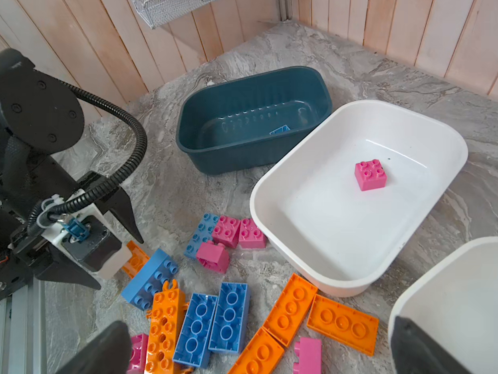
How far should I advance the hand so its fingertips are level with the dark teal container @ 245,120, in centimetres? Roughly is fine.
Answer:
44cm
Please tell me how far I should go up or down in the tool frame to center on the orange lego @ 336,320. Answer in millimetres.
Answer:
150mm down
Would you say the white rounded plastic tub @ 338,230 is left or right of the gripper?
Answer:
right
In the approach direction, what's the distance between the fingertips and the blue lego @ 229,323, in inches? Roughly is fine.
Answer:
5in
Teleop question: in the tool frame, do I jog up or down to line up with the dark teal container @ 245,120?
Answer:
down
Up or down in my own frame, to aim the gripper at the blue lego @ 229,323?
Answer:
down
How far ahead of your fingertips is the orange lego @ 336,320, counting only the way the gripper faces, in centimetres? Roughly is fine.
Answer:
12cm
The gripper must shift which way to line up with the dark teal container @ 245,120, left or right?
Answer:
left
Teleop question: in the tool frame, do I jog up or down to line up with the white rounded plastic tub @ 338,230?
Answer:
down
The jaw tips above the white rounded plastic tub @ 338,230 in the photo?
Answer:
no
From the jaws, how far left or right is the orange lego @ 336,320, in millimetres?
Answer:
81mm right
